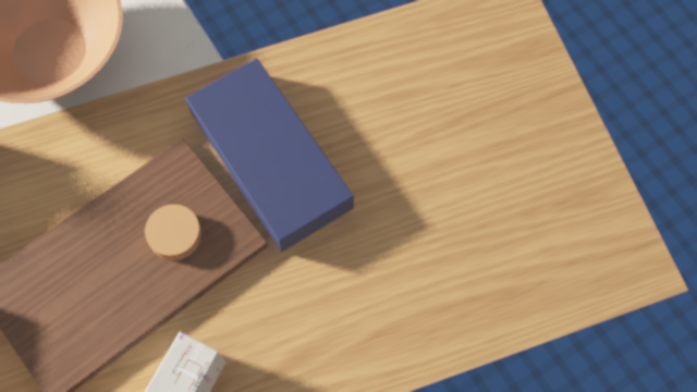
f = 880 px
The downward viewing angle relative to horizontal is 69 deg.
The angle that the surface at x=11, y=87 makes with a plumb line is 44 deg.
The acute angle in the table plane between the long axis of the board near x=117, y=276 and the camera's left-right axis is 39 deg.
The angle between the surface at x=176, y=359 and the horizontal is 0 deg.
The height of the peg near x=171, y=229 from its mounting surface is 13 mm.
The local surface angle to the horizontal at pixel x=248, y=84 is 0 deg.
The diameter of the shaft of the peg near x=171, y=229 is 40 mm.
